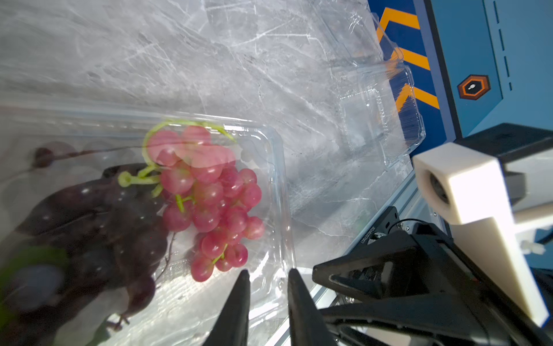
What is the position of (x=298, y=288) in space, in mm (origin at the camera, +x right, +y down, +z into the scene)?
(12, 46, 81)

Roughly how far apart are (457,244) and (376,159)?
0.770ft

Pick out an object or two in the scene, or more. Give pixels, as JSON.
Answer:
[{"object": "clear container", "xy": [278, 180]}]

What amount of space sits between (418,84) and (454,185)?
1.516 feet

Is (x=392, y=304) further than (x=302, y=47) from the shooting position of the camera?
No

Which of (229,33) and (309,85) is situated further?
(309,85)

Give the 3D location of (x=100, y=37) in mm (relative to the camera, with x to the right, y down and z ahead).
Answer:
(-132, -96, 150)

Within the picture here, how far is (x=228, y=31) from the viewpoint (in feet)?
0.693

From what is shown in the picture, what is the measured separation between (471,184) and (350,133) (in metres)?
0.240

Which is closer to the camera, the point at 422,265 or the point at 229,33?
the point at 422,265

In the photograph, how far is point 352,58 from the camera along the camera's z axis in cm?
33.8

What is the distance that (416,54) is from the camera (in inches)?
16.45

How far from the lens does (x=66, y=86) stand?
13.7 cm

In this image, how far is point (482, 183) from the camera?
0.290 ft

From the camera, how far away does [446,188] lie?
95 mm

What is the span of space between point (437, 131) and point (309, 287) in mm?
441

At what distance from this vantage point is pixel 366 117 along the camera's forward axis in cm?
34.9

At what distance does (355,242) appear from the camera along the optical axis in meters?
0.302
